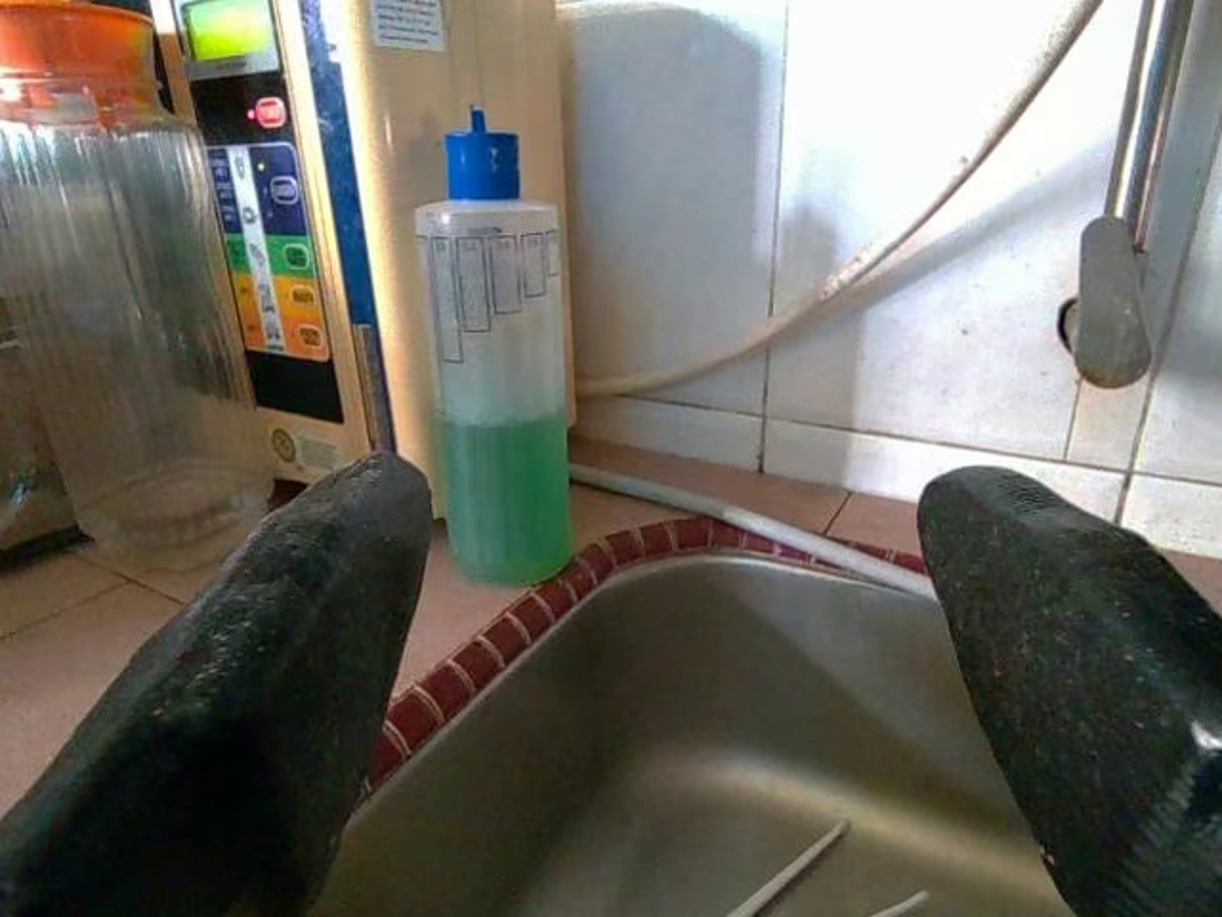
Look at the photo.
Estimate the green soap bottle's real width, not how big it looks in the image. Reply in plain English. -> A gripper closing on the green soap bottle needs an opening of about 2.3in.
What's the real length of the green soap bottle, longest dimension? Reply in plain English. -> Along its longest axis, the green soap bottle measures 8.3in.
